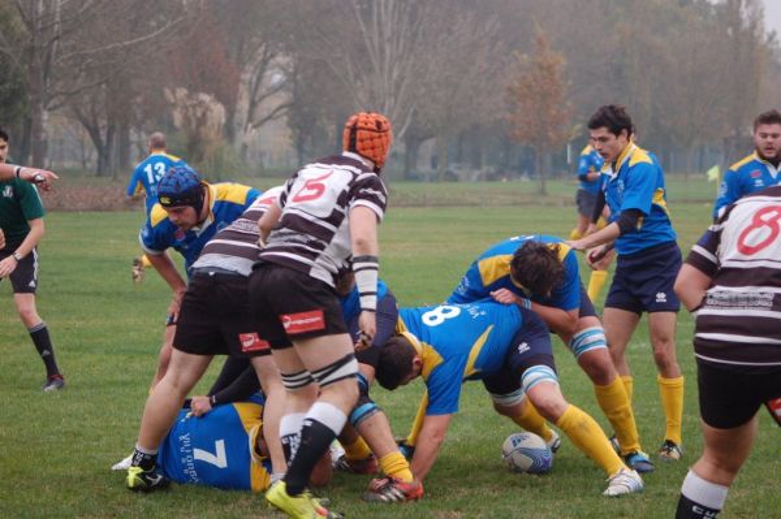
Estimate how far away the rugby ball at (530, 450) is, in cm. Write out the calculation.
Endpoints: (502, 452), (553, 453)
Real span ≈ 30.8 cm
Span in the image = √((553 − 502)² + (453 − 452)²) = 51 px
Focal length ≈ 2260 px
Depth = focal length × real span ÷ span in the image = 2260 × 30.8 ÷ 51 = 1364.9 cm
